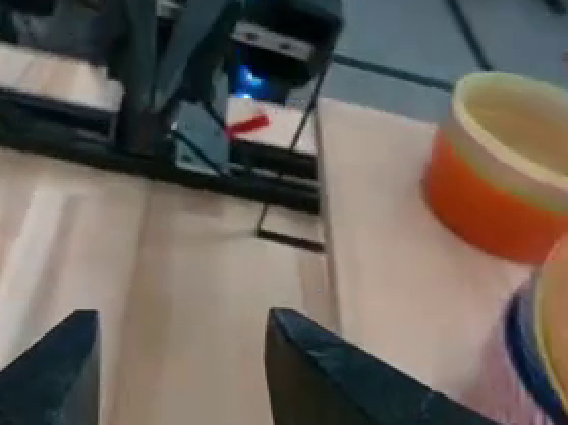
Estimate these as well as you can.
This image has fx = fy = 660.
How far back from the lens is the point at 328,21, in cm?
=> 36.1 cm.
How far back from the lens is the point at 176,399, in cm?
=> 44.8 cm.
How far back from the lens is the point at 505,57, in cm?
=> 303.5 cm.
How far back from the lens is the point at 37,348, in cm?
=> 8.4 cm.
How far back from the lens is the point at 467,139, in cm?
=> 41.9 cm.
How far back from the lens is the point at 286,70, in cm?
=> 36.9 cm.
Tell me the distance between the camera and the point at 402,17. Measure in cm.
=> 305.2 cm.
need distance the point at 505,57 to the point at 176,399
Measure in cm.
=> 286.7 cm.
